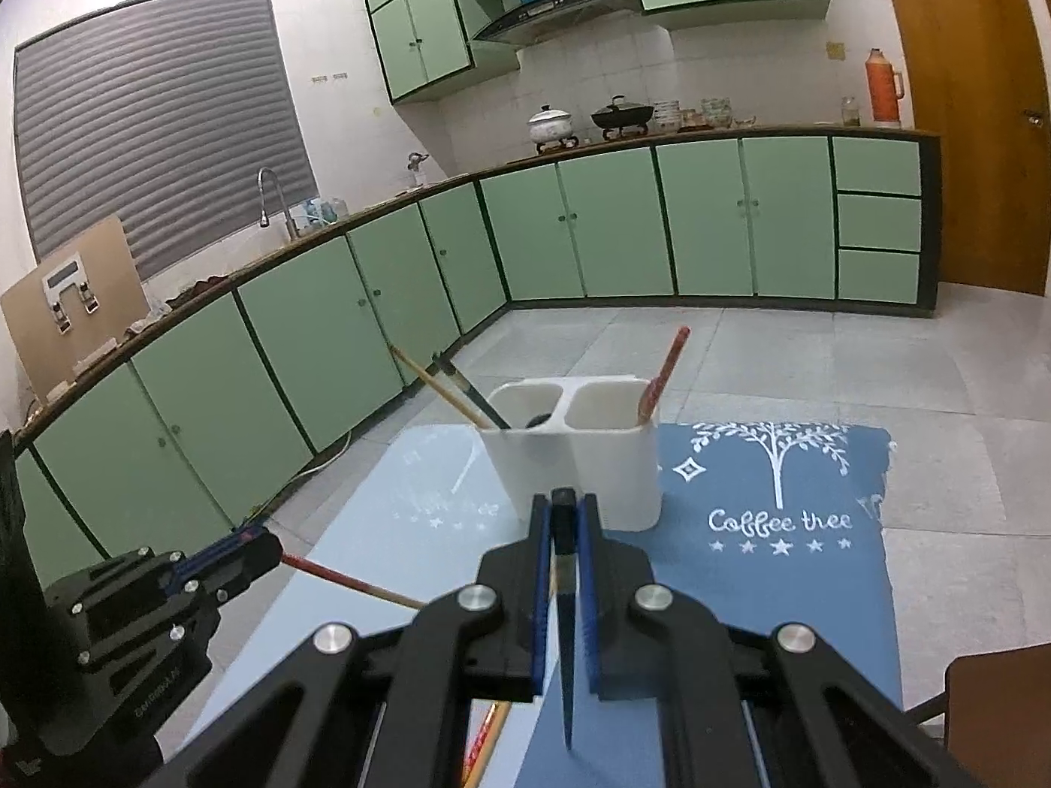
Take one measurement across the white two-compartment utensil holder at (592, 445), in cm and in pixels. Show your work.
Physical size ~ 14.2 cm
Edges: (489, 456), (656, 453)
Size in pixels = sqrt((656 - 489)**2 + (456 - 453)**2) = 167 px
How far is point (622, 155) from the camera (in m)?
1.755
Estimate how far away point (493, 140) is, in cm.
251.1
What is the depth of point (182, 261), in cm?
137.5
